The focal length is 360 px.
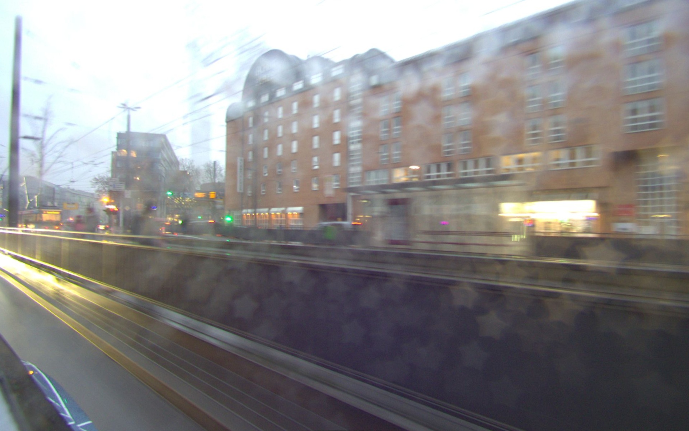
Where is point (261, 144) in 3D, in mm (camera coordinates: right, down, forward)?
(-12285, -10721, 56791)

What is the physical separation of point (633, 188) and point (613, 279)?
24449mm

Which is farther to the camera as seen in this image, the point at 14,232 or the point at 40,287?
the point at 14,232

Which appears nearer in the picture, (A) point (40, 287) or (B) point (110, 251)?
(A) point (40, 287)

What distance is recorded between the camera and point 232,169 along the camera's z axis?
6244 cm

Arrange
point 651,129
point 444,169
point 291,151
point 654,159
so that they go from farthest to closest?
point 291,151, point 444,169, point 654,159, point 651,129

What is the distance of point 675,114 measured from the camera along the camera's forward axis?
80.8ft

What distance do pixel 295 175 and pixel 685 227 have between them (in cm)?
4107

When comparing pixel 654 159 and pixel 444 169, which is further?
pixel 444 169

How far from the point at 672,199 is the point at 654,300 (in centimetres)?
2509

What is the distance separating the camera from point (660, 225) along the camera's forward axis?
85.8ft

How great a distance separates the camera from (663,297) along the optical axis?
7.86 metres

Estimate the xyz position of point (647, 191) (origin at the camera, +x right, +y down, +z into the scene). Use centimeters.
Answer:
(2496, -180, 2897)

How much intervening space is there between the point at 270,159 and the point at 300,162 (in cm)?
690

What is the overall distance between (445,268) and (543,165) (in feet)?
77.9

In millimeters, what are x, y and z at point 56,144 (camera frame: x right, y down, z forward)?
(-10749, -2580, 13598)

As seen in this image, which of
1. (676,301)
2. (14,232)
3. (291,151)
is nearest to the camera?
(676,301)

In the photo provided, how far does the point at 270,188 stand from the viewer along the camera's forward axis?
54895mm

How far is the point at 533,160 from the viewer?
35.8m

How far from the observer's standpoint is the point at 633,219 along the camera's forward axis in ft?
88.5

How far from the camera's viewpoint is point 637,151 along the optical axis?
2699 centimetres

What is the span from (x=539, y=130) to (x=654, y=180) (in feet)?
30.1

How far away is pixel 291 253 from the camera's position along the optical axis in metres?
16.3
